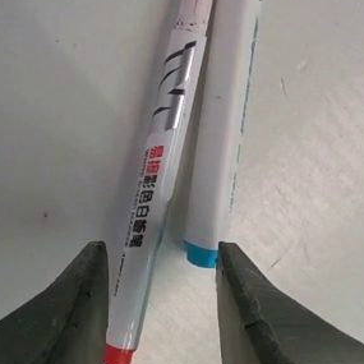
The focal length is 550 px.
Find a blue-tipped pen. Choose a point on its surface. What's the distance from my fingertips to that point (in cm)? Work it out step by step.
Where the fingertips would meet: at (164, 254), depth ≈ 14.9 cm
Blue-tipped pen: at (226, 85), depth ≈ 15.4 cm
Forward = object depth - fingertip depth = 15.4 - 14.9 = 0.5 cm
Right of the fingertips ≈ 1.7 cm
Down from the fingertips ≈ -4.7 cm
Distance = sqrt(forward^2 + right^2 + down^2) = sqrt(0.5^2 + 1.7^2 + (-4.7)^2) = 5.0 cm
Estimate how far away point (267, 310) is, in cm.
9.4
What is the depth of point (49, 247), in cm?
16.1
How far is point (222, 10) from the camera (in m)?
0.152
